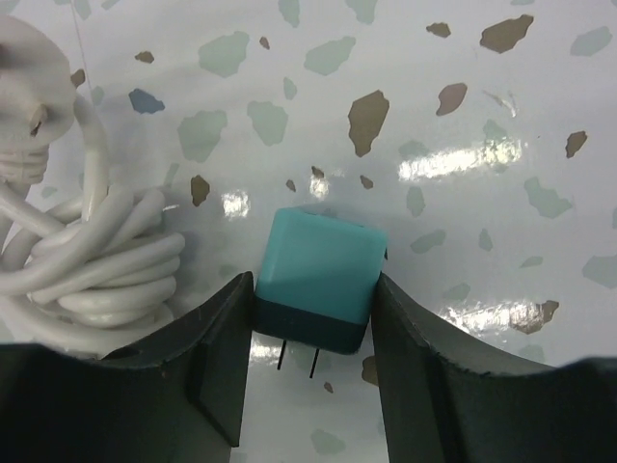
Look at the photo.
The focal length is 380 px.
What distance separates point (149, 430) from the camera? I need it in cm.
6.0 centimeters, roughly.

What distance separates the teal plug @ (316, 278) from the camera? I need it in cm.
12.7 centimeters, roughly.

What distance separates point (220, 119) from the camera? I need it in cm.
15.4 centimeters, roughly.

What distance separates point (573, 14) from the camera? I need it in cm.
13.5 centimeters, roughly.

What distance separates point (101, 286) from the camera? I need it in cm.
12.1 centimeters, roughly.

